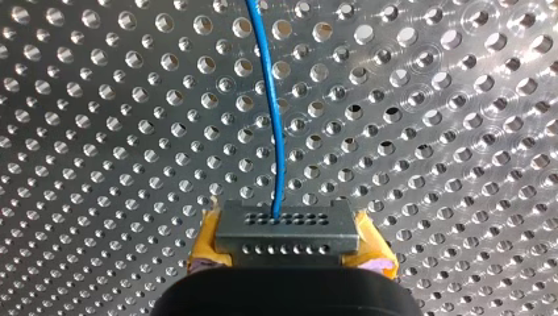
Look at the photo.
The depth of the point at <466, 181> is 22.4 cm.
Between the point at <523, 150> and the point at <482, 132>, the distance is 2.4 cm.
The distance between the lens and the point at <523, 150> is 21.0 cm.
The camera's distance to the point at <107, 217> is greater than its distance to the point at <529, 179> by 6.3 cm.
